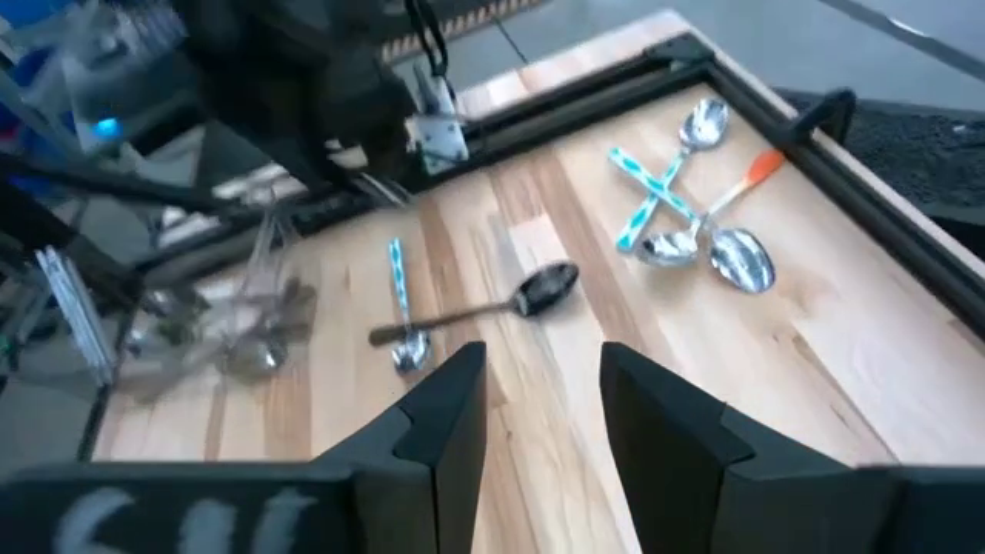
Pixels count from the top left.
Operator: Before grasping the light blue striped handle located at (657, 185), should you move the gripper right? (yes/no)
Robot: yes
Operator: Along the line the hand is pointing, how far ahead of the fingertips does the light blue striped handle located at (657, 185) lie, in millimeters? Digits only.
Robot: 378
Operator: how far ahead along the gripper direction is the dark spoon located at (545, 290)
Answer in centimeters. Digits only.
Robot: 29.9
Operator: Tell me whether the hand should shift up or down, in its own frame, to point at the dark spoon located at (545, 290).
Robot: down
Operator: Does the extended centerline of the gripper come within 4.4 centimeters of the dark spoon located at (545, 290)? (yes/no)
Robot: no
